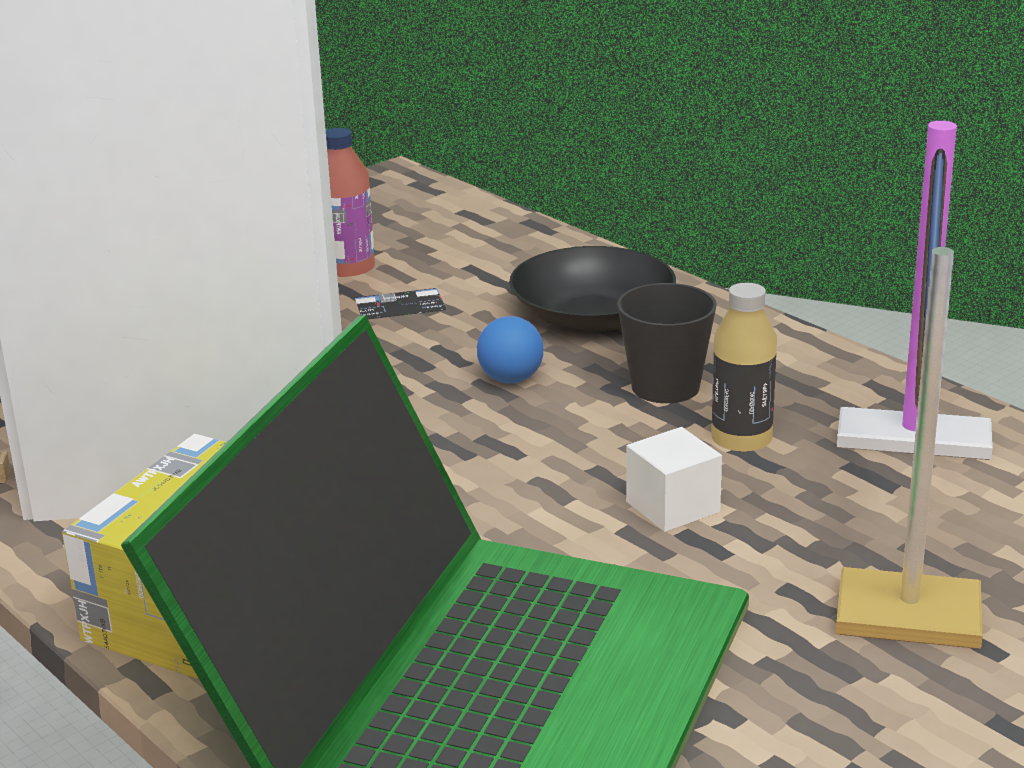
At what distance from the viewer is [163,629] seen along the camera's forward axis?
1.244 metres

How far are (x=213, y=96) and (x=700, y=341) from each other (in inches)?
19.83

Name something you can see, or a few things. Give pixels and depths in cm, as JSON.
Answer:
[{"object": "ball", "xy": [510, 349], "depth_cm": 159.5}, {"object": "cup", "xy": [666, 348], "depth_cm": 155.5}]

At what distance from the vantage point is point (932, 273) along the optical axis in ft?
3.816

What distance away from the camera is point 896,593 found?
129.5 cm

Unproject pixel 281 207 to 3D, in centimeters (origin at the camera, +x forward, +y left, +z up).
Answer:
(133.8, 17.5, 13.4)

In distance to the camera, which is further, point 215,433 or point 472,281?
point 472,281

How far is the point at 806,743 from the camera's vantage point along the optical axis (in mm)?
1171

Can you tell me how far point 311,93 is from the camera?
4.271 ft

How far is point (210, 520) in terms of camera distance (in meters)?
1.121

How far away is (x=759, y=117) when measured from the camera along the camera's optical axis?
12.239 ft

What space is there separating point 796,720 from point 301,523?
362mm

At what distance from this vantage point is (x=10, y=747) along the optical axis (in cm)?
259.9

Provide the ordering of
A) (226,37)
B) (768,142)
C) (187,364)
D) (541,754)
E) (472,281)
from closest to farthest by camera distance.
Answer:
(541,754) < (226,37) < (187,364) < (472,281) < (768,142)

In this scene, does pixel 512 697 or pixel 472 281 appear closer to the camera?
pixel 512 697

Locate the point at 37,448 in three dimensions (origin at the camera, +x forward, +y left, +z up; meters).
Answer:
(1.413, 0.381, -0.052)

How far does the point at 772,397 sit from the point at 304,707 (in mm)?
541

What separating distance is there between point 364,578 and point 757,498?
1.213 feet
